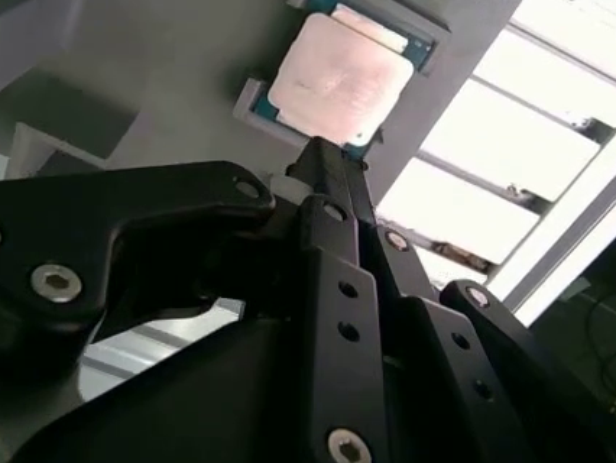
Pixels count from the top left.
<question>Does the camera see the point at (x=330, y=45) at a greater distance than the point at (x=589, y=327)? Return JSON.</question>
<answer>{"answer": false}</answer>
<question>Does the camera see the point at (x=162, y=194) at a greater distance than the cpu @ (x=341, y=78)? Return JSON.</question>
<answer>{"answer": false}</answer>
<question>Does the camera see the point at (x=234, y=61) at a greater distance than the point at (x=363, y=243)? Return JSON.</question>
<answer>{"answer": true}</answer>
